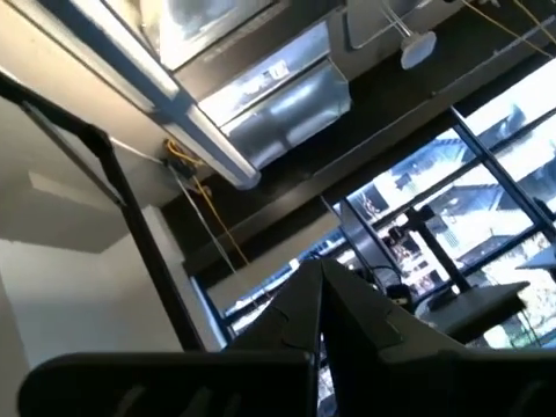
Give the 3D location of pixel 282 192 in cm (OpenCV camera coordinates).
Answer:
(4.3, -15.0, 361.7)

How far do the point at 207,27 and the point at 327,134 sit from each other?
1.790m

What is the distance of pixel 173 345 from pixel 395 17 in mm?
3338

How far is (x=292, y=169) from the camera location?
11.968ft

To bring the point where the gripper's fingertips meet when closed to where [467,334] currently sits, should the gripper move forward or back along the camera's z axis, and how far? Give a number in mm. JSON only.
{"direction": "forward", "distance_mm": 857}

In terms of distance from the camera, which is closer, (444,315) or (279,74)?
(444,315)

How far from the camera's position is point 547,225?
324.4 centimetres

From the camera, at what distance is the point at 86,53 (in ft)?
3.946

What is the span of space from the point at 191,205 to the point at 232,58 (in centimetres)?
178.4

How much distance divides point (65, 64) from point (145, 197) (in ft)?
5.550

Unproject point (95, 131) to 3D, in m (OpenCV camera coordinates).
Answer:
(-0.458, -0.194, 0.947)

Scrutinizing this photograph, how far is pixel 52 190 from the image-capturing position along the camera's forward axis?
2.812 m

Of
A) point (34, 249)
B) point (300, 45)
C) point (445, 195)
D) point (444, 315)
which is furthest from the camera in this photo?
point (445, 195)

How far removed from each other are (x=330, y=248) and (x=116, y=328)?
2037 millimetres

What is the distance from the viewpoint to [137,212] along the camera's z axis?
0.894 m

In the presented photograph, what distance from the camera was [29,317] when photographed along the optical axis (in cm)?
263.0

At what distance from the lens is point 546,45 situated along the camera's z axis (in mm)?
3437

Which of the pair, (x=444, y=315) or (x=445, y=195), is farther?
(x=445, y=195)

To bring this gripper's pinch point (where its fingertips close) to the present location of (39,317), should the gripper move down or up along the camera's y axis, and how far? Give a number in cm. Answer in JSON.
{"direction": "down", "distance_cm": 76.9}

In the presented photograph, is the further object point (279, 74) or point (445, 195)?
point (445, 195)

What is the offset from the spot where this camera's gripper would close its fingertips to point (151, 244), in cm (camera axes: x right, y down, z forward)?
(-30.3, 6.5, 75.4)

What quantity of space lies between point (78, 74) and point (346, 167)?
2309 mm

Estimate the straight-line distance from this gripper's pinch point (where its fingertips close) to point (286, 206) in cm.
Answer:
347.2

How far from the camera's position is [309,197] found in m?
3.558

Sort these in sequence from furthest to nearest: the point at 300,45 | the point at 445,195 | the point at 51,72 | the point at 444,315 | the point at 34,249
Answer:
the point at 445,195
the point at 34,249
the point at 300,45
the point at 51,72
the point at 444,315

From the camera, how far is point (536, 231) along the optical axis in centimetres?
327.3

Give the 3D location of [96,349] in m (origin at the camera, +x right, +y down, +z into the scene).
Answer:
(-1.414, 1.100, 2.928)
